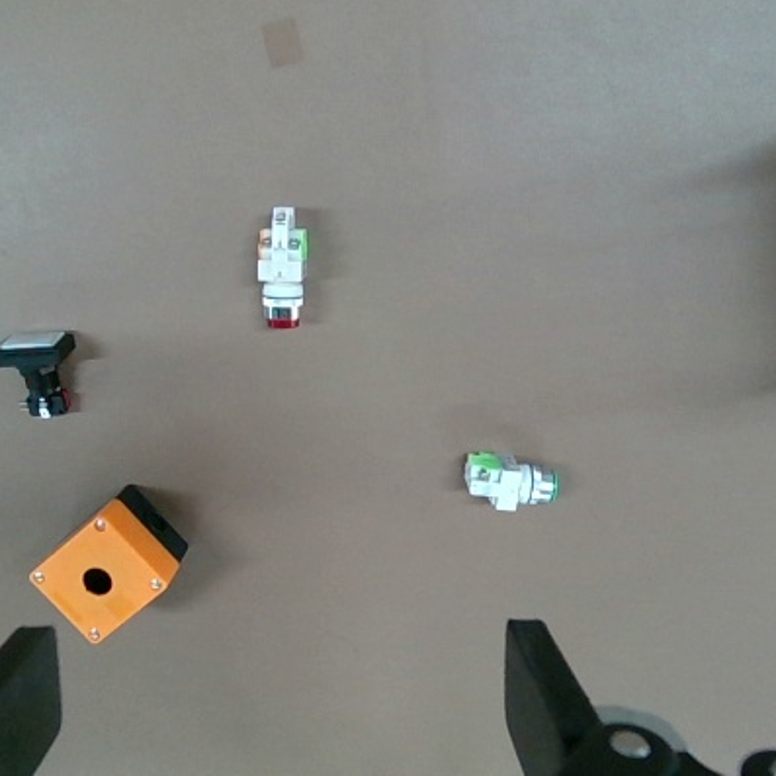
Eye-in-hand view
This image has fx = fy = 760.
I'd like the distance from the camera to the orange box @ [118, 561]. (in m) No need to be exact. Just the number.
0.54
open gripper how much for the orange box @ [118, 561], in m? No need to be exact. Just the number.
0.10
